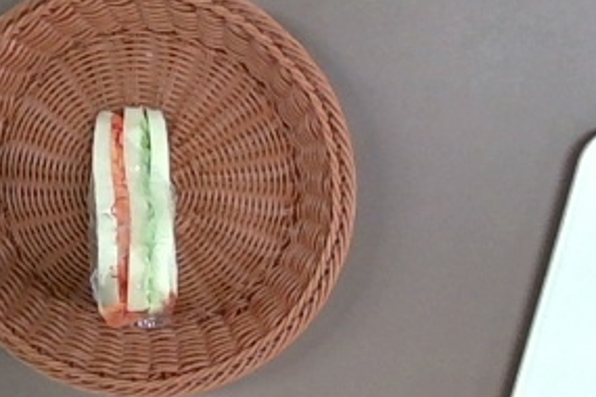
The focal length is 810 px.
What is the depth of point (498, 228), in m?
0.605
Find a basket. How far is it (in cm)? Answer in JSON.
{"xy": [180, 47], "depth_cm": 56.9}
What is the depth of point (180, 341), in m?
0.596
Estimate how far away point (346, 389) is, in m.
0.632
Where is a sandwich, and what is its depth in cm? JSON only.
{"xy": [134, 283], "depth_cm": 50.1}
